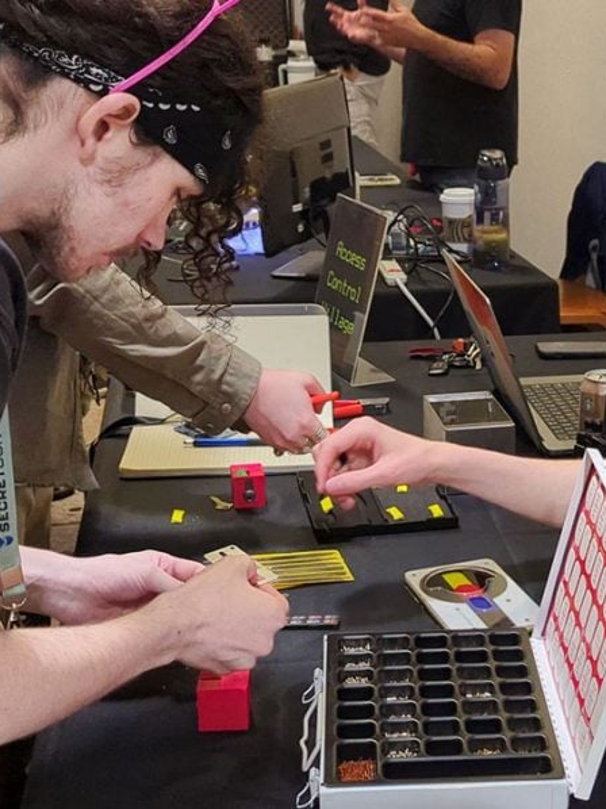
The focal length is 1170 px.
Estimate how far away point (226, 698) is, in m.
1.106
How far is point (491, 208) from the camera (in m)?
2.977
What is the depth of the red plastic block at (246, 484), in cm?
159.9
